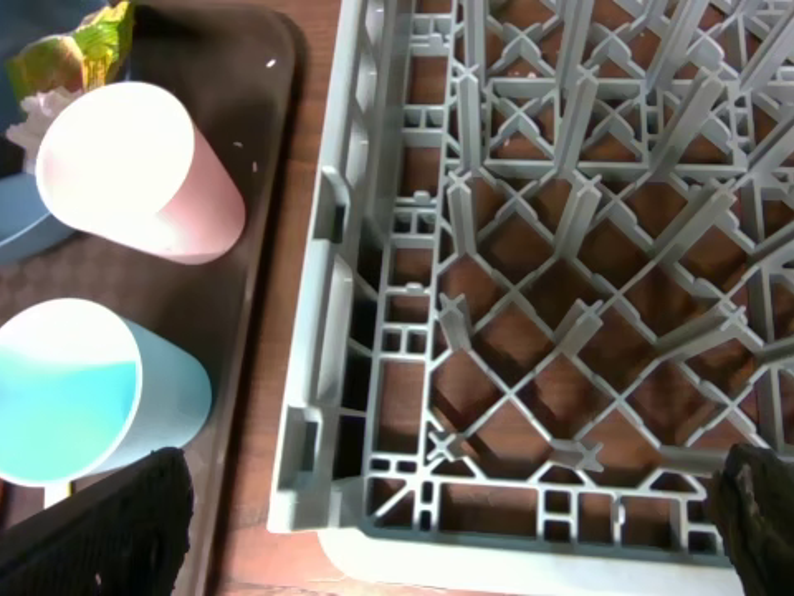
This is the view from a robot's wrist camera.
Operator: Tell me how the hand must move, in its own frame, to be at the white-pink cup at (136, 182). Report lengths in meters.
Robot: left by 0.155 m, up by 0.012 m, forward by 0.193 m
